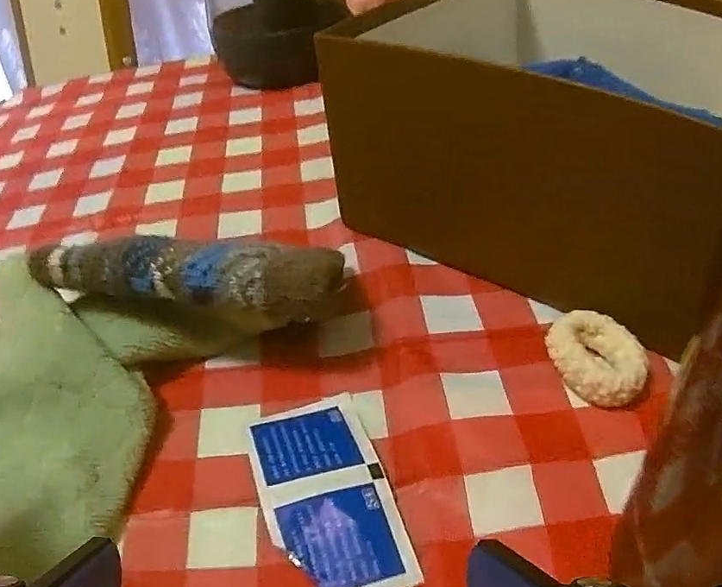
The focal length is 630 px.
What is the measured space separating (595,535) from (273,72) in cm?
46.2

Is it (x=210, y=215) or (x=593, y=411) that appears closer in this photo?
(x=593, y=411)

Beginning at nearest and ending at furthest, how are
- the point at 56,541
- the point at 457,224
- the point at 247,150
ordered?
the point at 56,541, the point at 457,224, the point at 247,150

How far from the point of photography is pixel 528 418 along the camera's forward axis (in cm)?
26.3

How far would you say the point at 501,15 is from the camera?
1.482ft

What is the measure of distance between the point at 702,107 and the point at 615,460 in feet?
1.022

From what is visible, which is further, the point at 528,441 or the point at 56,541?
the point at 528,441

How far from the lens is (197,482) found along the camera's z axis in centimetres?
25.0

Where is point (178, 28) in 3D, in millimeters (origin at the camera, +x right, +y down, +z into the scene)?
(-416, -652, 1427)

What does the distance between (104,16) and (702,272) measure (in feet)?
3.134

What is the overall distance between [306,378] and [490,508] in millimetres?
105

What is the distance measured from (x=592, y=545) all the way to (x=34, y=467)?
0.742 feet

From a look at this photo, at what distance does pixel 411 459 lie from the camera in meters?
0.251

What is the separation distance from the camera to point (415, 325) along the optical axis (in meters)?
0.310

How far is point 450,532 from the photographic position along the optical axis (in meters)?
0.225

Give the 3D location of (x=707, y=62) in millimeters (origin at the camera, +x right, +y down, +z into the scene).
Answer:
(249, -173, 396)

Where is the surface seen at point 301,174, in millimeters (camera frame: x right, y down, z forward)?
(-39, -81, 437)

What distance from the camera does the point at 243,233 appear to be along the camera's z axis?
38.9cm

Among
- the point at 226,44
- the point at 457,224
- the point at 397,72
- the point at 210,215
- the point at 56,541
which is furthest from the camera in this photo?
the point at 226,44

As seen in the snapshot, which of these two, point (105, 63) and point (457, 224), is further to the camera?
point (105, 63)

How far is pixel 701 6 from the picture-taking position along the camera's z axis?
0.376m

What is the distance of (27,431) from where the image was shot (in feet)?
0.836

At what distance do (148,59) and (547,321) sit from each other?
1.447m
